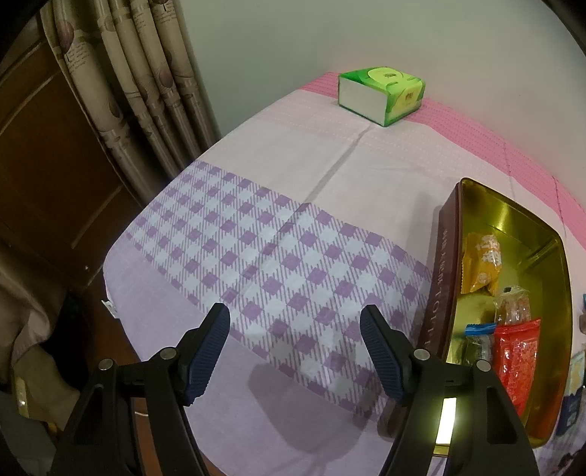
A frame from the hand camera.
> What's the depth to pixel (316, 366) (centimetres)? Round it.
Roughly 15 cm.
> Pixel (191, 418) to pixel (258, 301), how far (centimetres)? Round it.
The distance is about 12 cm.
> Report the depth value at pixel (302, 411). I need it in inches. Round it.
Looks like 5 in.
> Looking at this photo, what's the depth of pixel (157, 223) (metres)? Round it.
It's 0.23 m away.
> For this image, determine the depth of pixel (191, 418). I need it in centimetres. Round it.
Pixel (191, 418) sits about 13 cm away.
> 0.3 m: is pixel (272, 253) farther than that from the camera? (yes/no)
No.
